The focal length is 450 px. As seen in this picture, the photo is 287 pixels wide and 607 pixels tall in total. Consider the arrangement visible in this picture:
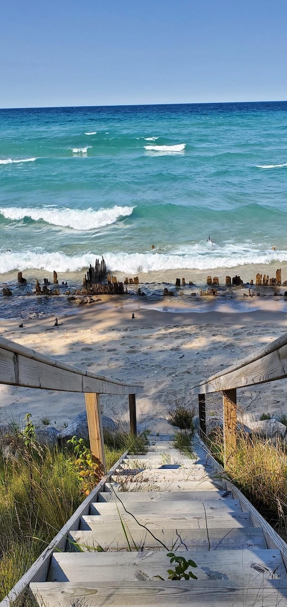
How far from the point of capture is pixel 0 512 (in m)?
2.58

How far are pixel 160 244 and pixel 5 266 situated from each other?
5.67m

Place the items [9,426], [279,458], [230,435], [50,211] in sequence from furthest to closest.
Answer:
[50,211]
[9,426]
[230,435]
[279,458]

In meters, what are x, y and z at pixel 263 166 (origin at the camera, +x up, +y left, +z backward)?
(9.20, -8.04, -30.11)

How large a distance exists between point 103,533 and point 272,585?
0.91 metres

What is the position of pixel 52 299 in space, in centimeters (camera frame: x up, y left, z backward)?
(11, 243, -1198)

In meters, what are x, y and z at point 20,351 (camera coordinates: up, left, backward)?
(-0.19, 0.48, -1.74)

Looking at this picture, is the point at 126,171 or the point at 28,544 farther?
the point at 126,171

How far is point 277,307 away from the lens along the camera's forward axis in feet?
34.3

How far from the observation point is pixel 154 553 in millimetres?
1934

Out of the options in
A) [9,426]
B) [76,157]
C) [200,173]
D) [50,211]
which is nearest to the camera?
[9,426]

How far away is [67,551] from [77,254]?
14621 mm

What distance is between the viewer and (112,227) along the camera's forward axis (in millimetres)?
19600

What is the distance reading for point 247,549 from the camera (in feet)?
6.48

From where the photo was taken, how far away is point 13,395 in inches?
271

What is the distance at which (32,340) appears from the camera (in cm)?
907

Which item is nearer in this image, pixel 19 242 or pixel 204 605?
pixel 204 605

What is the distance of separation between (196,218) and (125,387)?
16241 mm

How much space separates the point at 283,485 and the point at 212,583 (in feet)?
3.65

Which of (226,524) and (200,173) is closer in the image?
(226,524)

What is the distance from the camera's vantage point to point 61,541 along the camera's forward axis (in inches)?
81.5

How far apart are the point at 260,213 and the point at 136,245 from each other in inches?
259

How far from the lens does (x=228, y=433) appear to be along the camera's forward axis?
3462mm
